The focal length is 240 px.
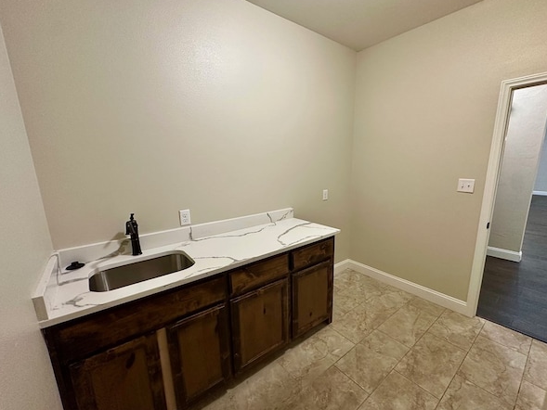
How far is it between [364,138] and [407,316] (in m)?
1.95

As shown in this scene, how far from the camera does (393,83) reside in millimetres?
2468

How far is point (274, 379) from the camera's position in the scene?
1.64 meters

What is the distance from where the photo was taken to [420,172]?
238 centimetres

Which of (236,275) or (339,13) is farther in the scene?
(339,13)

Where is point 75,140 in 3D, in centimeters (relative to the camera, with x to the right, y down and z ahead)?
(-111, -36, 141)

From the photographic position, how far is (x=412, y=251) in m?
2.55

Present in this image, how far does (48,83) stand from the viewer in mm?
1315

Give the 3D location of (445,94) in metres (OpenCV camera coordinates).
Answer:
(1.56, -1.00, 2.13)

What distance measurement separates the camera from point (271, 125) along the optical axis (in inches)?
85.7

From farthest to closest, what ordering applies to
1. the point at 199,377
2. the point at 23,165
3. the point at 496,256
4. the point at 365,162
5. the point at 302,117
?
the point at 496,256 > the point at 365,162 > the point at 302,117 > the point at 199,377 > the point at 23,165

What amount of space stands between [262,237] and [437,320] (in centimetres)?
183

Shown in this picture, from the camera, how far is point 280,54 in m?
2.14

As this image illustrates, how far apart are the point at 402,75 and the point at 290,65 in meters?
1.15

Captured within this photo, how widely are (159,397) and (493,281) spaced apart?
3575 mm

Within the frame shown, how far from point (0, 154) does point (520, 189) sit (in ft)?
16.0

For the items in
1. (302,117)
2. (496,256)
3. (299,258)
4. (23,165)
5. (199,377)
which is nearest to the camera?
(23,165)

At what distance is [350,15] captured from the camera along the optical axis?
2.03 m

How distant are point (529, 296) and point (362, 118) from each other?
8.56 ft

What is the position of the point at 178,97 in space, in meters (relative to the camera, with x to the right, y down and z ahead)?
(-0.64, -0.73, 1.69)

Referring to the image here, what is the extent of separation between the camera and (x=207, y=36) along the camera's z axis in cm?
174

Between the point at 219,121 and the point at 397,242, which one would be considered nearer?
the point at 219,121

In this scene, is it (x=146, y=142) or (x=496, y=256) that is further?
(x=496, y=256)
